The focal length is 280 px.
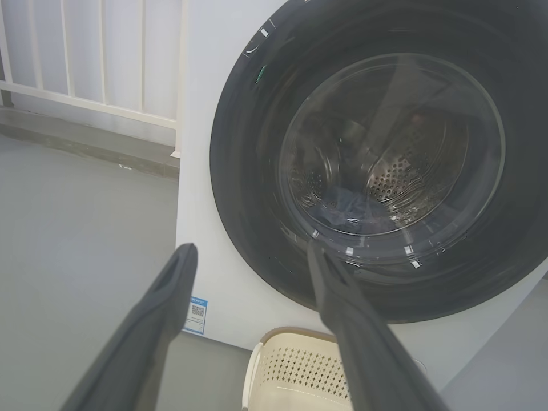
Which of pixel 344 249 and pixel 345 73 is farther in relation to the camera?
pixel 344 249

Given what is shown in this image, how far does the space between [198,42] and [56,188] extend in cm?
100.6

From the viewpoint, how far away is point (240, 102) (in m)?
0.34

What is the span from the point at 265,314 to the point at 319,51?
1.476 feet

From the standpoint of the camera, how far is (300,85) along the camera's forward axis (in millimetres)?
342

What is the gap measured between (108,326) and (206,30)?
59.9 centimetres

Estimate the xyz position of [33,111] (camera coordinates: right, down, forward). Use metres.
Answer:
(-1.193, -0.470, 1.271)

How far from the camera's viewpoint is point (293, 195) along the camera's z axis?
17.52 inches

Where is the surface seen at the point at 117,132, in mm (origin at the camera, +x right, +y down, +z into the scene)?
(-743, -347, 1268)

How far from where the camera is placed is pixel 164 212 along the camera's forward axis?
3.275ft

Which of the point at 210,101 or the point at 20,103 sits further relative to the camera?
the point at 20,103

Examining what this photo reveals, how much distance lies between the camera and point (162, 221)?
95.2cm

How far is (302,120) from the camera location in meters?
0.38

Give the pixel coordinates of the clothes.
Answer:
(346, 210)

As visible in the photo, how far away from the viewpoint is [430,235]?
43.7cm

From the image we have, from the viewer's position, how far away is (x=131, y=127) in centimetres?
124.2

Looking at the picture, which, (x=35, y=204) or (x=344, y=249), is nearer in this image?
(x=344, y=249)

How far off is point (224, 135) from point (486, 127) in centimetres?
32.9
